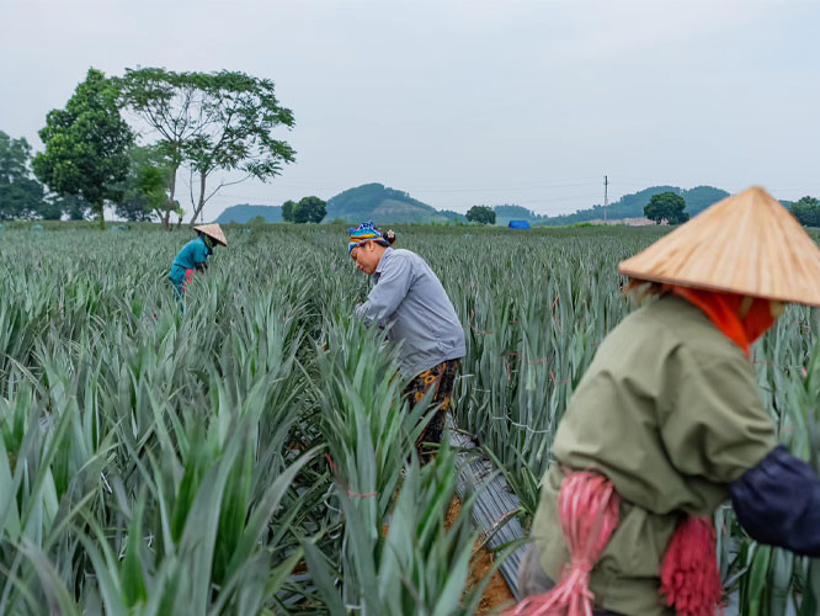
distance from the navy blue sleeve at <802, 509> to the conical straw hat at <747, 255> = 1.4ft
camera range to the floral patterned trousers = 11.7ft
camera range to the navy blue sleeve at <802, 509> = 4.0ft
the spot at <683, 473> distance to camera = 4.4ft
depth reading for the orange scarf = 4.4ft
depth to the conical straw hat at <747, 255> = 4.2ft
range to the spot at <578, 455> = 4.5ft
the spot at <590, 423> depth estimate = 4.4ft
